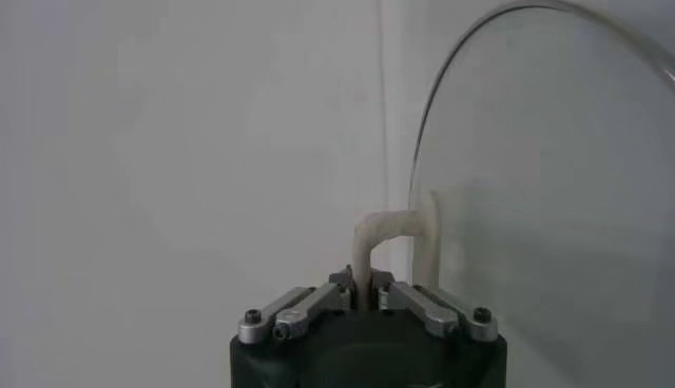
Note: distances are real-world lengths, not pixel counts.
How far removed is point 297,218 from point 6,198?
1.139 feet

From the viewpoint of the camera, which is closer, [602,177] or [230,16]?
[602,177]

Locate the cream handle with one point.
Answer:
(392,224)

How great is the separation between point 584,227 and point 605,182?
0.022 metres

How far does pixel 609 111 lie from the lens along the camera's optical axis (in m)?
0.132

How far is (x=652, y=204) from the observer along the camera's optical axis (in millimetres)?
121

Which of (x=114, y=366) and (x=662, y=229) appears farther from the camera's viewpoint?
(x=114, y=366)

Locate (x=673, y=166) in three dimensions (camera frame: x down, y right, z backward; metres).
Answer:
(-0.011, 0.110, -0.113)

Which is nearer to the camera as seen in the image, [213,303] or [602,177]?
[602,177]

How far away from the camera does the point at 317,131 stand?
0.458m

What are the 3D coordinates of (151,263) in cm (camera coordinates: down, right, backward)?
(7.9, -23.3, -43.3)

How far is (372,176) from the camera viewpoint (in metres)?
0.462

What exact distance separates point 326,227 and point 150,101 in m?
0.271

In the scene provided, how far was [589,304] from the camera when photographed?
149 mm

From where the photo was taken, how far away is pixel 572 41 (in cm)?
14.7

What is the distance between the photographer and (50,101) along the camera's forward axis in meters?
0.412

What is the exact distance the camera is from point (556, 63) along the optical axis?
0.516ft

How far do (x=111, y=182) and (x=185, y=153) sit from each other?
0.094 metres
